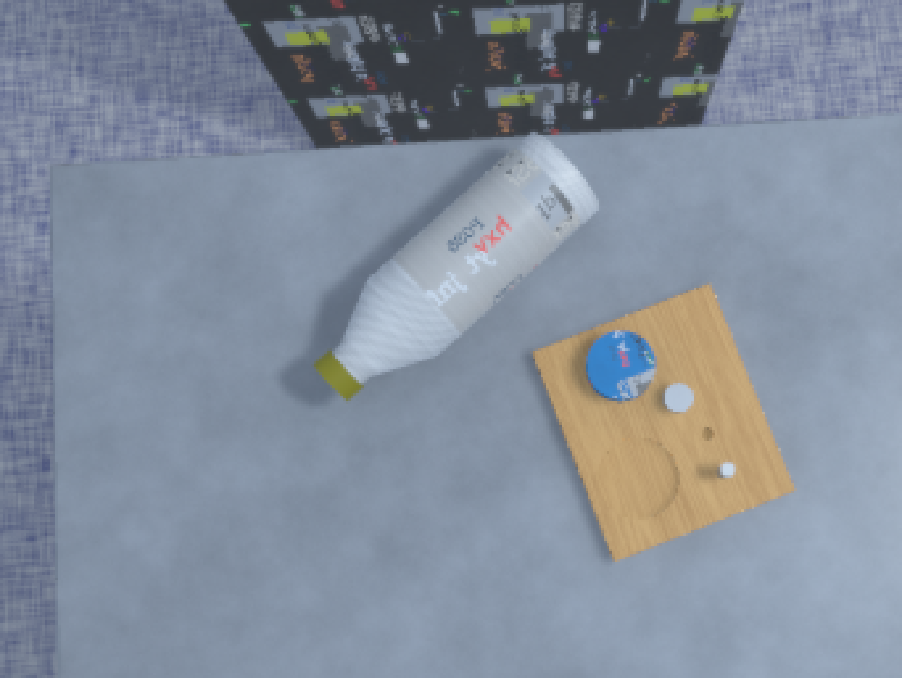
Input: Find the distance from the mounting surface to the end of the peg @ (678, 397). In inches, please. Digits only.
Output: 0.4
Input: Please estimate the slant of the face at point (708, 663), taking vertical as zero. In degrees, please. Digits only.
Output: 90
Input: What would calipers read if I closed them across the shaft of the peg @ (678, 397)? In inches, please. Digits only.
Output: 0.7
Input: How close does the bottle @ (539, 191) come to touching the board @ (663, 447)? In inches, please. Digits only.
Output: 1.5
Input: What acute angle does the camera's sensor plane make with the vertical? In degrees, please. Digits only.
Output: 79
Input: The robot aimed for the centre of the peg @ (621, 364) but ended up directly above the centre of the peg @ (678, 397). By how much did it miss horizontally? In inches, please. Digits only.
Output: 1.6
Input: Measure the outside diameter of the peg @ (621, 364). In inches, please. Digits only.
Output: 1.6
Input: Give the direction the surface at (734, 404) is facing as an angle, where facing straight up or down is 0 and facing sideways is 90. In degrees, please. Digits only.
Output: 0
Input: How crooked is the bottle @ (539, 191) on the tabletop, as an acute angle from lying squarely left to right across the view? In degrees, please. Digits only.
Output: 42
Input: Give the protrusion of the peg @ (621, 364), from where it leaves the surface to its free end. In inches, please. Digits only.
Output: 0.5
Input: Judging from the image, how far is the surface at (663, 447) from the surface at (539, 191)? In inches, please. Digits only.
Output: 6.7
